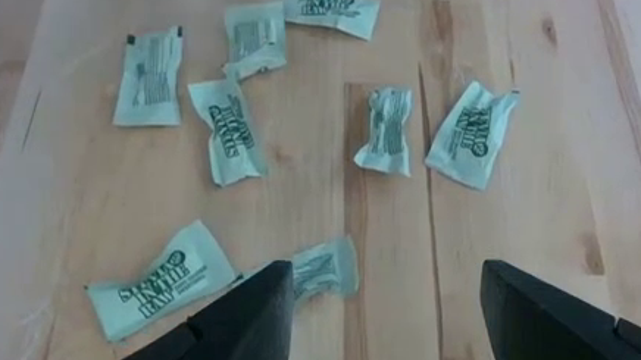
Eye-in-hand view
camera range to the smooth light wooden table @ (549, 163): 25.2 centimeters
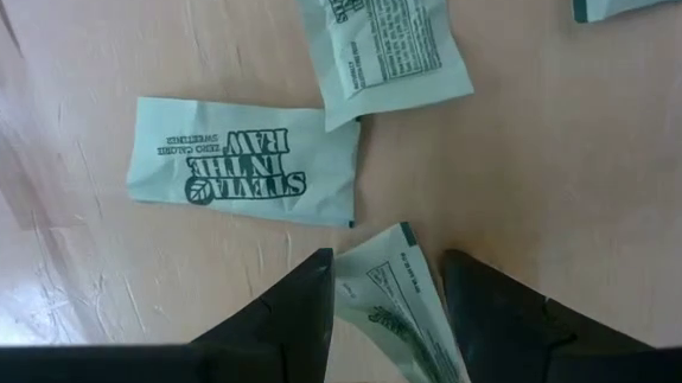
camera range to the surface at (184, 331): 12.5 centimeters
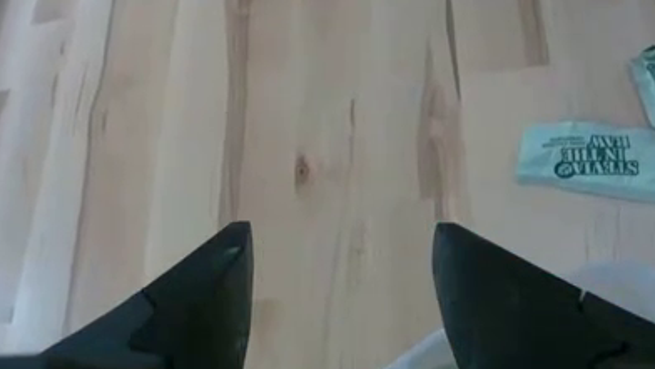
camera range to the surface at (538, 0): 27.8 centimeters
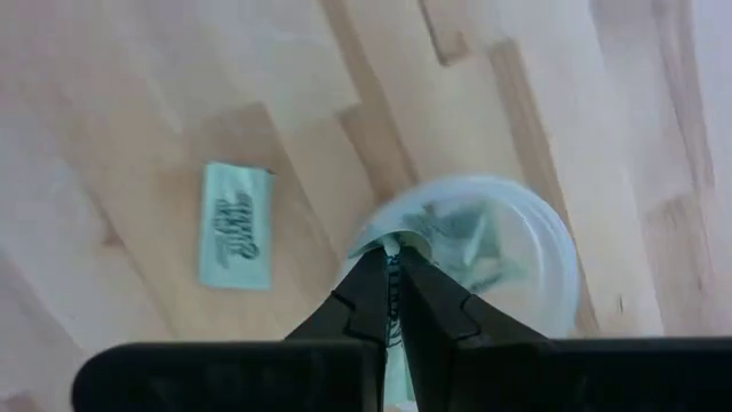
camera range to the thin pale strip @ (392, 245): 10.8 centimeters
